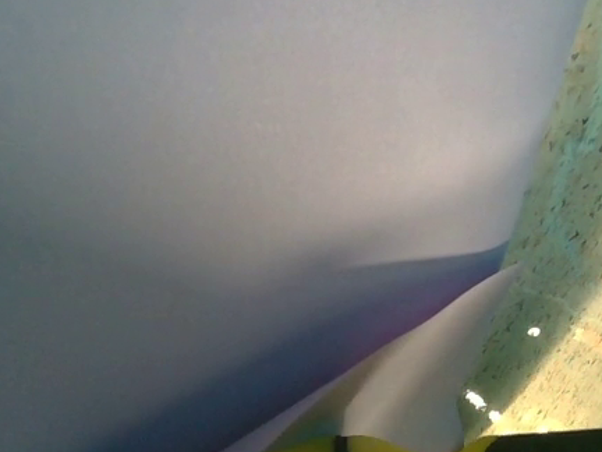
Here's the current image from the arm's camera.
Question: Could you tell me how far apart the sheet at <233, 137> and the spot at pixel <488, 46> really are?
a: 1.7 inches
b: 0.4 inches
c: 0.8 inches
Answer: a: 1.7 inches

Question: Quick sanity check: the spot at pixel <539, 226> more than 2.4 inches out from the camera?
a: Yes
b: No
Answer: a: Yes

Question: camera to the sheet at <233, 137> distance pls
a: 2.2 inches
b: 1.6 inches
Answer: a: 2.2 inches

